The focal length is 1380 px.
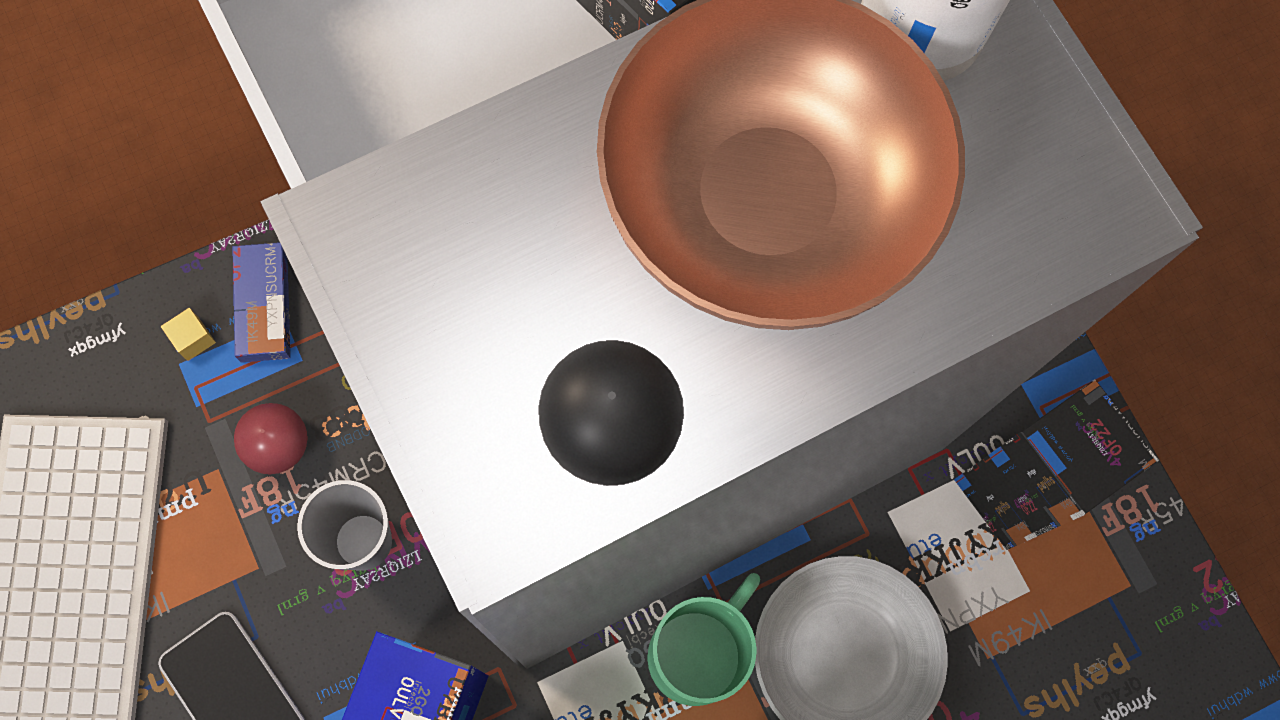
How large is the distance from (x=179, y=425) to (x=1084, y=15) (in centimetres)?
149.9

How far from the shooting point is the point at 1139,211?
668 millimetres

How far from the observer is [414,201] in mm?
658

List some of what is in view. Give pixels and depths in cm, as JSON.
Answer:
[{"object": "ball", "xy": [611, 413], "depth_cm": 56.9}]

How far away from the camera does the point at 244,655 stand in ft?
3.57

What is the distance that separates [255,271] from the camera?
1.16 meters

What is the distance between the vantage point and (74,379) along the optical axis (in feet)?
3.77

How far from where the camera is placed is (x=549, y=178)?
66.3 centimetres

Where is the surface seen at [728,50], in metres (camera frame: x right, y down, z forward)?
(0.042, -0.147, 0.659)

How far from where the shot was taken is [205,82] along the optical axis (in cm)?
198.7

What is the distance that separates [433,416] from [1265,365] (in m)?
1.61

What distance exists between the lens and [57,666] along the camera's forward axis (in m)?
1.07

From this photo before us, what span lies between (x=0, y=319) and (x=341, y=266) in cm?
143.7

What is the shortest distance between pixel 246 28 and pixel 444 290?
247 millimetres

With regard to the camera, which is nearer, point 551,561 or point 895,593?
point 551,561

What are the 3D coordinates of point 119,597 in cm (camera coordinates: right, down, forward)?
(-40.9, 18.7, 108.8)

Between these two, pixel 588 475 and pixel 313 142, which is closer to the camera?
pixel 588 475
